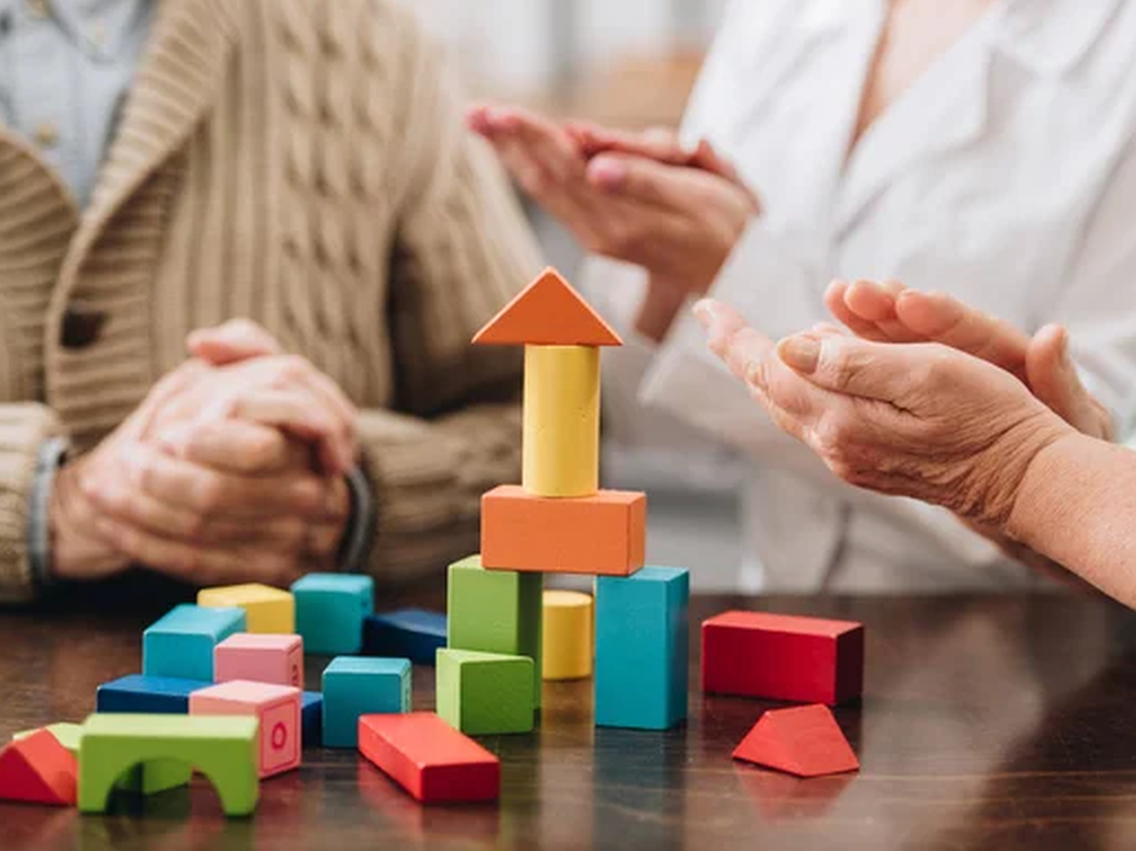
<question>Now find how far the orange rectangular block at <563, 532> is from the surface at <1066, 236>.</question>
<answer>around 16.8 inches</answer>
<question>Which one is less deep in the scene, the red cube block at <782, 657> or the wooden building block at <171, 745>?</question>
<answer>the wooden building block</answer>
<question>Is the camera closer to the surface at <1123, 291> than to the blue cube block at <643, 650>? Yes or no?</question>
<answer>no</answer>
<question>dist the blue cube block at <643, 650> to the surface at <1123, 291>?</question>
<answer>around 16.2 inches</answer>
<question>Can you tell how far the toy block pile at <561, 541> is from the camera?</question>
<answer>around 37.0 inches</answer>
<question>Estimate the distance between the camera and the orange rectangular block at <563, 532>.</question>
<answer>around 37.0 inches</answer>
<question>Depth of the surface at <118, 171> from the viewer?</question>
<answer>around 49.5 inches</answer>
<question>In this picture, how far from the camera is the surface at <968, 109>?</question>
<answer>around 51.3 inches</answer>
